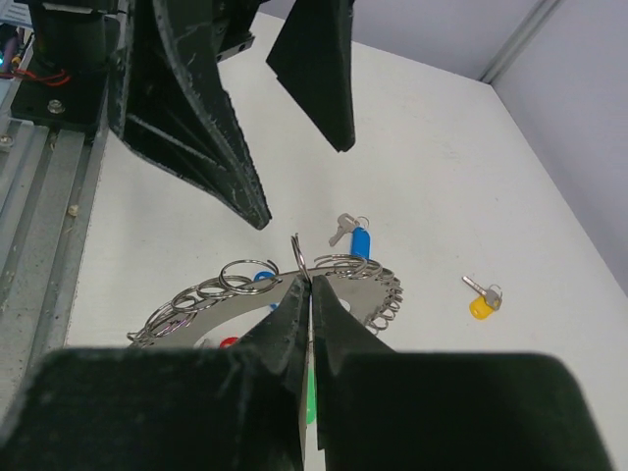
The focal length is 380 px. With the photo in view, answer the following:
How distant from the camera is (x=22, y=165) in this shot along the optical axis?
1.081 ft

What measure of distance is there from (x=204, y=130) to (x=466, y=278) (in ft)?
1.229

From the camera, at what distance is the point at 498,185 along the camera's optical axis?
0.599m

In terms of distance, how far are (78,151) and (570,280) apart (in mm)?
619

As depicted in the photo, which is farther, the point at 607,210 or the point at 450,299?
the point at 607,210

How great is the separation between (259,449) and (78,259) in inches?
12.56

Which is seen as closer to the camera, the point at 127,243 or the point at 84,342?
the point at 84,342

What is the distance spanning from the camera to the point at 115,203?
13.27 inches

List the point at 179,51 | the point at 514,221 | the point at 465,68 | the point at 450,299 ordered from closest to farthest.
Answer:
the point at 179,51 < the point at 450,299 < the point at 514,221 < the point at 465,68

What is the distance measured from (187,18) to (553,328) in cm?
50.4

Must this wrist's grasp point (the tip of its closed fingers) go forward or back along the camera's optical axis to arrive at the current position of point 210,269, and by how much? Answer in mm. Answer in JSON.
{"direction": "forward", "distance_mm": 186}

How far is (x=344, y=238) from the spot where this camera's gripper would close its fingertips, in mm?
269

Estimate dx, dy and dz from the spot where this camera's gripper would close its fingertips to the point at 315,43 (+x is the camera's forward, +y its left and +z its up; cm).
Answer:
(6.1, -0.1, 12.5)

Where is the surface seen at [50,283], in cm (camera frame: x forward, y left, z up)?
(28.5, 20.0, -3.4)

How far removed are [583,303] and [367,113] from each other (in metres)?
0.399

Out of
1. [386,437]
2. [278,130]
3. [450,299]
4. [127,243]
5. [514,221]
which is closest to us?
[386,437]

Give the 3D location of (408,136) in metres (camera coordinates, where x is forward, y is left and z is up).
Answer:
(0.583, -0.142, 0.155)

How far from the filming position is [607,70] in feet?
2.048

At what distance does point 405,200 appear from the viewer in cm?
49.1

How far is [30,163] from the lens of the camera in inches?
13.15

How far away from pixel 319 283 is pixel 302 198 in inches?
11.80

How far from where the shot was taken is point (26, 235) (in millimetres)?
298

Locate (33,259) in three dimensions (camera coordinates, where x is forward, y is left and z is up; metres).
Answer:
(0.290, 0.216, -0.016)

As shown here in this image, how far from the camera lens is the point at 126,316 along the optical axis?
0.288 metres

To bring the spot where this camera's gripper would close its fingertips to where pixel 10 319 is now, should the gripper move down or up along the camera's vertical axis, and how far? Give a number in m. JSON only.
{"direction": "down", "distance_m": 0.039}

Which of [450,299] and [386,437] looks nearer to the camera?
[386,437]

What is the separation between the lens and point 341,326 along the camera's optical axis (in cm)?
9.3
